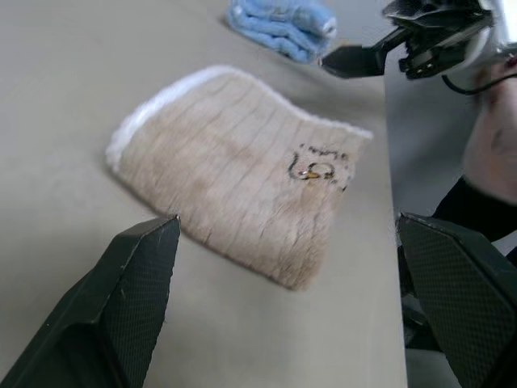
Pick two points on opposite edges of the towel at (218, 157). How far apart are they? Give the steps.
Real size ~ 13.0 cm
Endpoints: (130, 115), (333, 212)
Size in the image = sqrt((333 - 130)**2 + (212 - 115)**2) = 225 px
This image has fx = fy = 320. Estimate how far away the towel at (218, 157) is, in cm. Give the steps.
Depth = focal length * real size / size in the image = 320 * 13.0 / 225 = 18.5 cm
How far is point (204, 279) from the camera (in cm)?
15.0
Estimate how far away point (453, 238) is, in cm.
7.4
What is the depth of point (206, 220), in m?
0.164
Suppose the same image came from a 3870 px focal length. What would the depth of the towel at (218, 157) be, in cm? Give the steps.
Depth = focal length * real size / size in the image = 3870 * 13.0 / 225 = 223.6 cm
